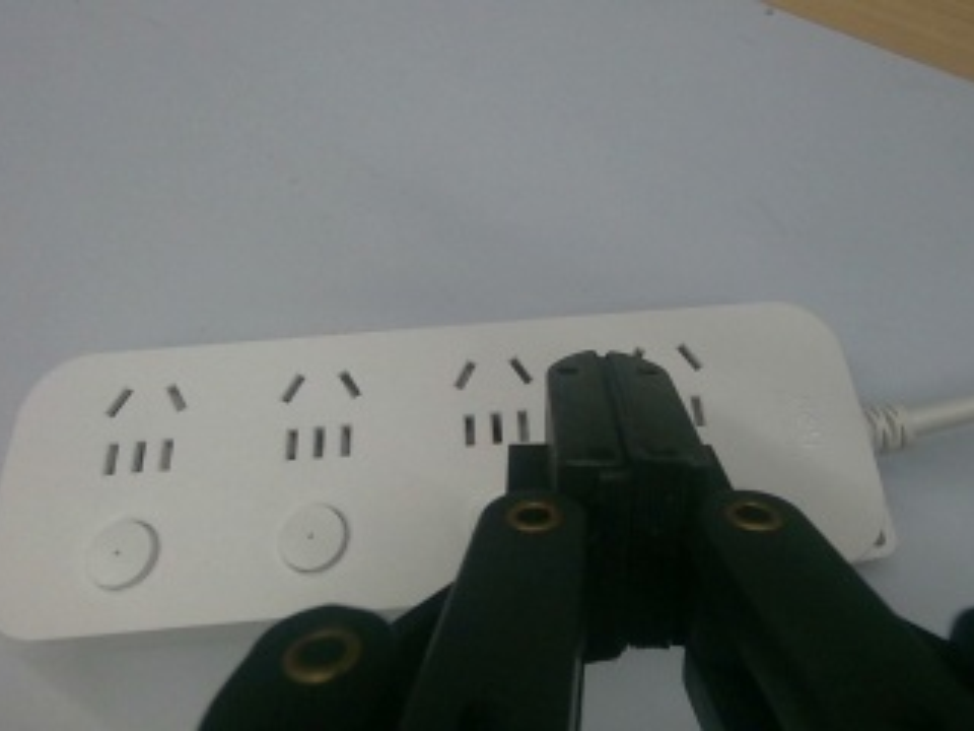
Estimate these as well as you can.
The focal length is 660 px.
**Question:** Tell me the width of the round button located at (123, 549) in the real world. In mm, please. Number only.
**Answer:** 15

